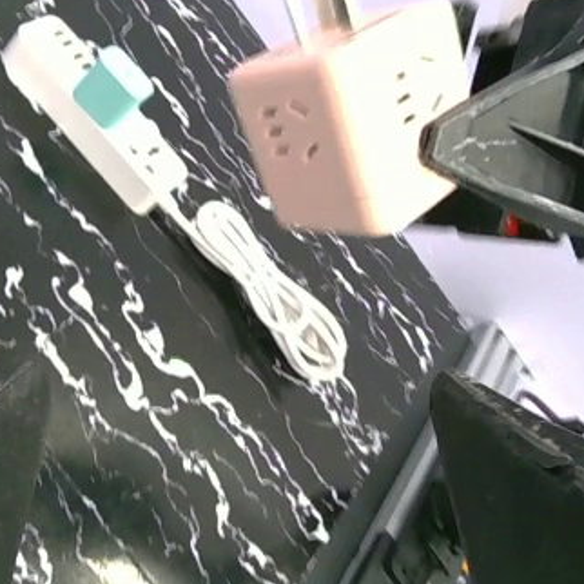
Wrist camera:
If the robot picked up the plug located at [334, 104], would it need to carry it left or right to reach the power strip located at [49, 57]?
left
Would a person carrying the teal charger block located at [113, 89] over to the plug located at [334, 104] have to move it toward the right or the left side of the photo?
right
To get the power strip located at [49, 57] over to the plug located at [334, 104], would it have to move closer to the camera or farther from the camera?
closer
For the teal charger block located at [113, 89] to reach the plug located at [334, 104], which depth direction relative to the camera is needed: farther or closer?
closer
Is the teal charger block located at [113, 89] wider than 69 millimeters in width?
no
